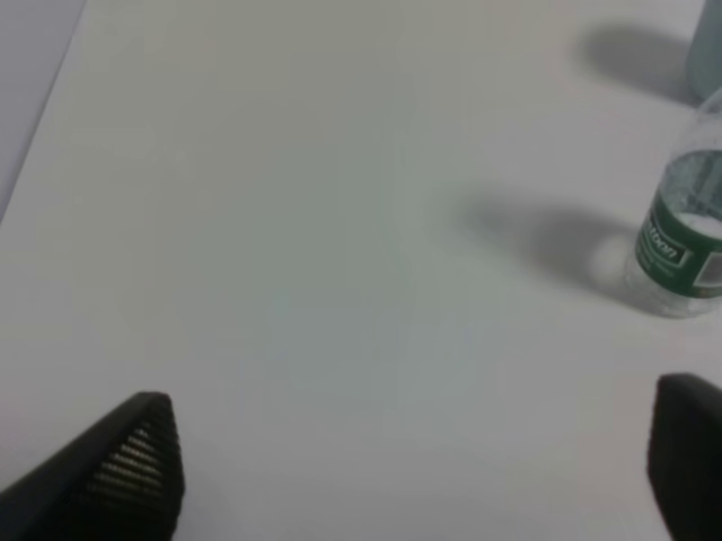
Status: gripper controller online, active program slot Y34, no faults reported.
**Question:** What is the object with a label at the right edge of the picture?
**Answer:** It's a clear plastic bottle with a green label.

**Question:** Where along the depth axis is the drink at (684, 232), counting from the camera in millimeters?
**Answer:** about 330 millimetres

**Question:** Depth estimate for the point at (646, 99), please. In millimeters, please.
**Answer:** about 497 millimetres

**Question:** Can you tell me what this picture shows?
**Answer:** A mostly empty pale tabletop with a clear, green-labelled plastic bottle at the right edge, part of another object above it, and two dark gripper fingers at the bottom corners.

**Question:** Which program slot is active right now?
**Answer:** Slot Y34.

